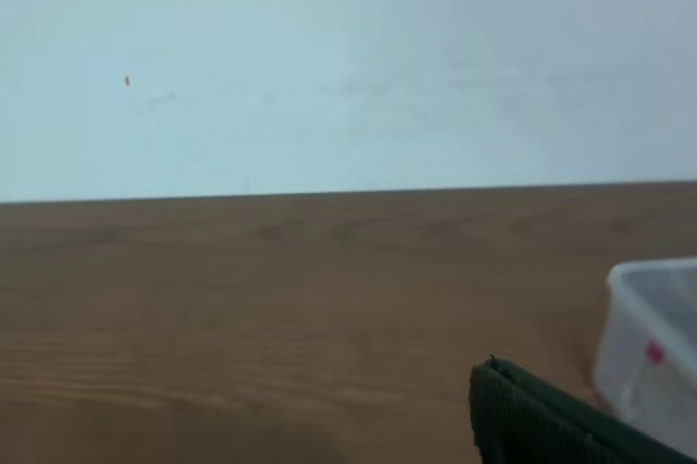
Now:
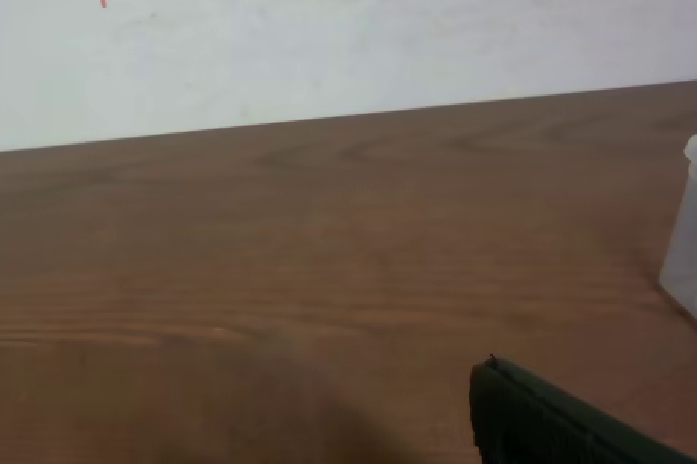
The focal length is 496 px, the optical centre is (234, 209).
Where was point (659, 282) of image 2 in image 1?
[592, 378]
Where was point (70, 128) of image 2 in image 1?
[86, 186]
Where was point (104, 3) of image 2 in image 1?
[128, 82]
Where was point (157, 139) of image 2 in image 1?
[165, 201]
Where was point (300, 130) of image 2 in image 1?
[296, 202]
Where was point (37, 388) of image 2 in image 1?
[60, 444]
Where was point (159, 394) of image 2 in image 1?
[167, 456]
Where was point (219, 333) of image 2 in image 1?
[220, 402]
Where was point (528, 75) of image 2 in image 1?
[501, 166]
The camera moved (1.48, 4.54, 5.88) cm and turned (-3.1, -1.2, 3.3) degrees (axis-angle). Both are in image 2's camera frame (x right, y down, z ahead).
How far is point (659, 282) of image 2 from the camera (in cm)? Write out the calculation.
In image 1: (592, 378)
Lens distortion: too large to triangulate
Depth by eye ≈ 31.7 cm
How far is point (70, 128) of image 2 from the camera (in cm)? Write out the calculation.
In image 1: (86, 186)
Lens distortion: small
Without the rotation = (86, 186) rotated by (3.1, 1.2, -3.3) degrees = (95, 168)
Parallax in y = 168 - 128 = 40 px
Pixels from centre = 168 - 209 = -41 px
Depth = (focal length · move down - pixels from centre · move ahead) / parallax = (496 · 4.54 - (-41) · 5.88) / 40 = (2251.84 - (-241.08)) / 40 = 2492.92 / 40 = 62.3 cm
